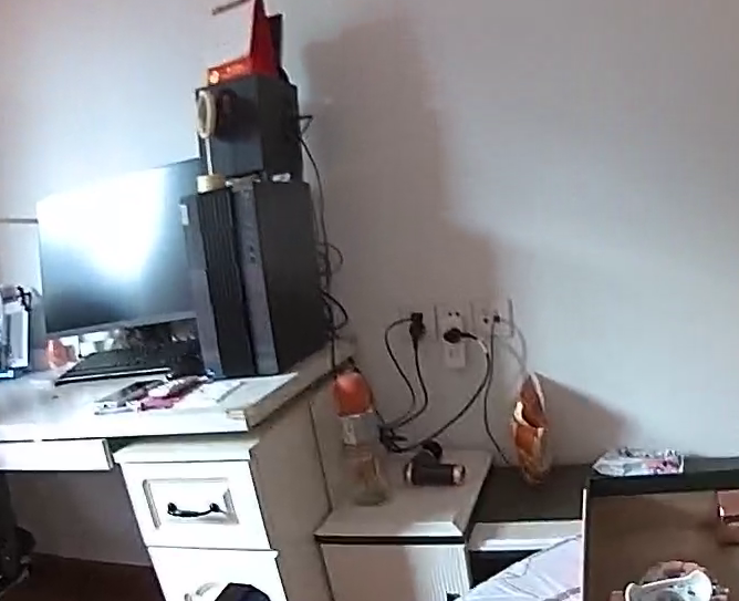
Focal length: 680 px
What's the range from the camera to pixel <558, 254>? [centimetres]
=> 141.3 cm
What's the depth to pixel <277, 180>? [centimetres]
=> 133.2 cm
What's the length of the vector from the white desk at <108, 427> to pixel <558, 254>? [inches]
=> 38.1 in
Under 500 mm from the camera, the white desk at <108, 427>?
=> no
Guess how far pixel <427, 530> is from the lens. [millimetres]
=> 1184 mm
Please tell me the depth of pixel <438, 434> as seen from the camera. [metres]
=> 1.526 m
